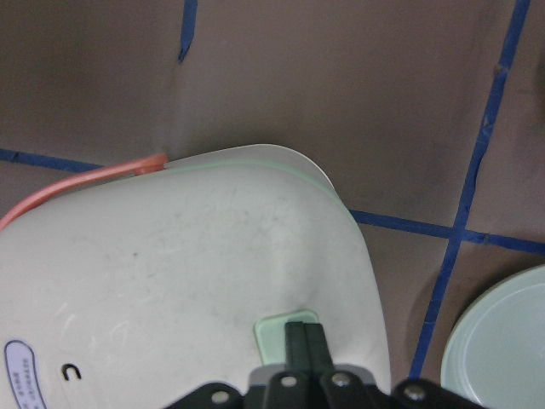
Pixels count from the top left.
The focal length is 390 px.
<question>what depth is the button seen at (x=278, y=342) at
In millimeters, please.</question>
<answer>About 156 millimetres.</answer>
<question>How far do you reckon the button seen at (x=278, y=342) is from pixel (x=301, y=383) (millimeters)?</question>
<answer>Straight line: 45 millimetres.</answer>
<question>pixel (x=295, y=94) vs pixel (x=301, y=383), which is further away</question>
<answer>Pixel (x=295, y=94) lies farther out.</answer>
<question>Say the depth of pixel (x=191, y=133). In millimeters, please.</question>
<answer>The depth is 327 millimetres.</answer>
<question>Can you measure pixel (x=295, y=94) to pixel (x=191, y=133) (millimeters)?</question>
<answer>roughly 91 millimetres</answer>
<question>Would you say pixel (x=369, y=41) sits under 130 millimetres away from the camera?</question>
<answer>no</answer>
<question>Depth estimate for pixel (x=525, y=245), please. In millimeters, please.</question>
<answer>Roughly 332 millimetres from the viewpoint.</answer>
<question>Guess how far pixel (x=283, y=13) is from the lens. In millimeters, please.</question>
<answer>I'd say 302 millimetres.</answer>
